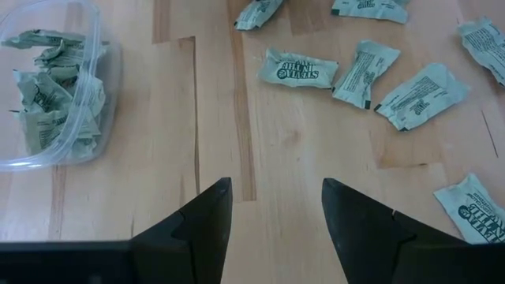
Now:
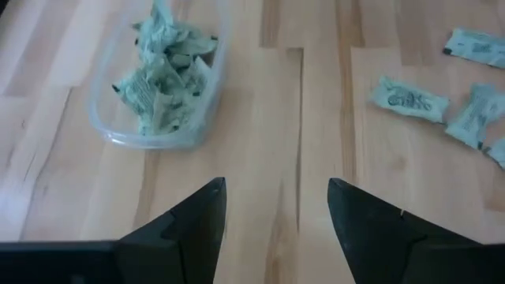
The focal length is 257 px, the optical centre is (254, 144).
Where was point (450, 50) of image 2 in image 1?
[338, 11]
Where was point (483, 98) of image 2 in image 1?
[370, 55]
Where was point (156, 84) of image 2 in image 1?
[37, 101]
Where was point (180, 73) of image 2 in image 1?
[68, 86]
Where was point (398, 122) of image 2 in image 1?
[290, 95]
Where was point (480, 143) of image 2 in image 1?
[368, 101]
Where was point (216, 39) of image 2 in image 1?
[107, 43]
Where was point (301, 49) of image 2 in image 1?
[193, 38]
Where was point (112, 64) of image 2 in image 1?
[11, 88]
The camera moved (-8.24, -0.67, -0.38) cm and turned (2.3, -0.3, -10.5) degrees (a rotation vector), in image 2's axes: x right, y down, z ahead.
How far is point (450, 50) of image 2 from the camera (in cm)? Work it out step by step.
Match in image 1: (338, 11)
Lens distortion: small
With the camera's turn undone = (338, 11) rotated by (-2.3, 0.3, 10.5) degrees = (359, 41)
Parallax in x = 359 - 450 = -91 px
Pixels from centre = 359 - 254 = 105 px
Depth = (focal length * move right - pixels from centre * move ahead) / parallax = (257 * (-8.24) - 105 * (-0.38)) / (-91) = (-2117.68 - (-39.9)) / (-91) = -2077.78 / (-91) = 22.8 cm
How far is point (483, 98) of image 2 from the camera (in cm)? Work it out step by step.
Match in image 1: (370, 55)
Lens distortion: small
With the camera's turn undone = (370, 55) rotated by (-2.3, 0.3, 10.5) degrees = (384, 89)
Parallax in x = 384 - 483 = -99 px
Pixels from centre = 384 - 254 = 130 px
Depth = (focal length * move right - pixels from centre * move ahead) / parallax = (257 * (-8.24) - 130 * (-0.38)) / (-99) = (-2117.68 - (-49.4)) / (-99) = -2068.28 / (-99) = 20.9 cm
